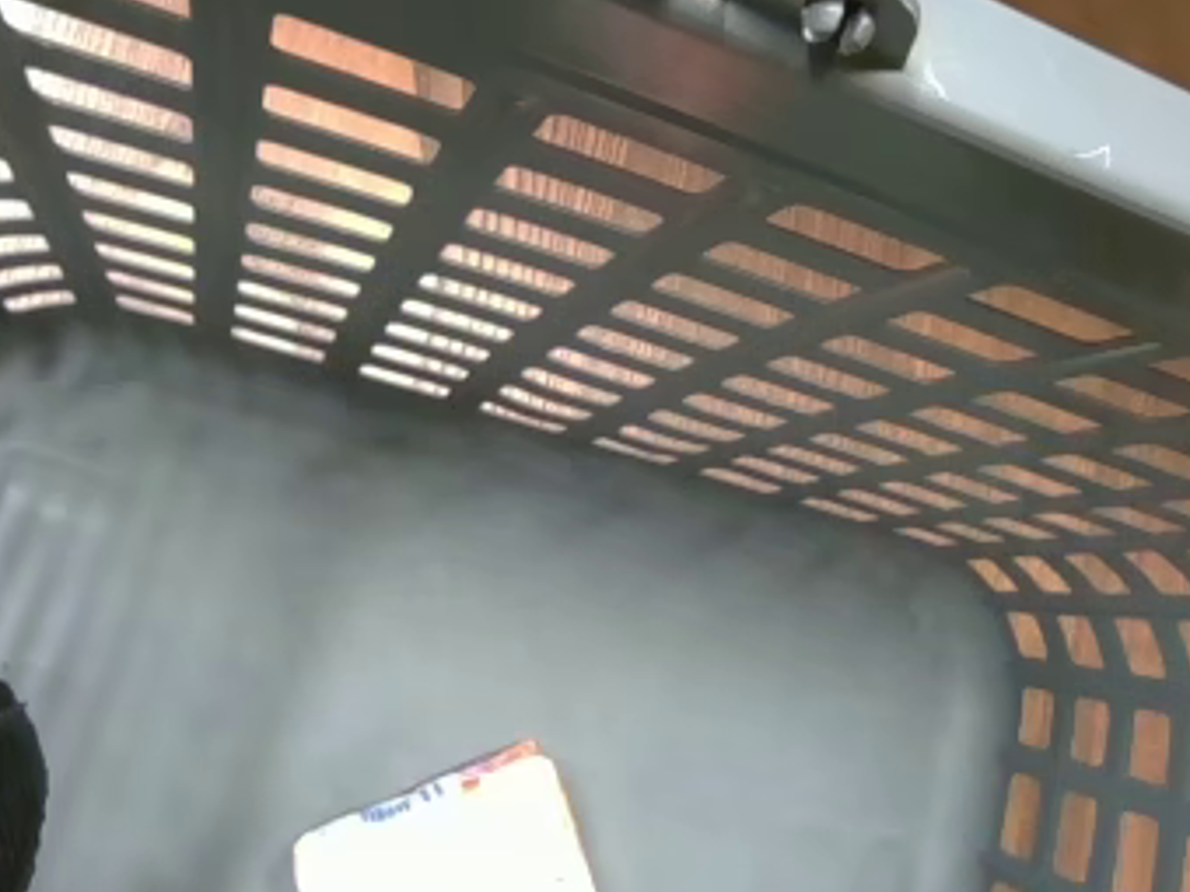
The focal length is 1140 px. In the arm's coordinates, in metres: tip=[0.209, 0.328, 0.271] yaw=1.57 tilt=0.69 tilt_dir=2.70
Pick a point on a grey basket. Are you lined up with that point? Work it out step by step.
Grey basket: pixel (554, 166)
Spot straight below the gripper: (334, 583)
Error right in the image: about 0.009 m
Error up in the image: about 0.070 m
Image right, in the arm's axes = (cos(yaw), sin(yaw)) = (cos(1.57), sin(1.57)) = (0.001, 1.000)
Image up, in the arm's axes = (-sin(yaw), cos(yaw)) = (-1.000, 0.001)
Move = error right * image right + error up * image up = 0.009 * (0.001, 1.000) + 0.070 * (-1.000, 0.001) = (-0.070, 0.009) m
Goal = tip + move = (0.209, 0.328) + (-0.070, 0.009) = (0.139, 0.337) m
Length of the move = sqrt((-0.070)^2 + 0.009^2) = 0.071 m
Lined up (within 0.02 m)? 0.071 >= 0.02, so no
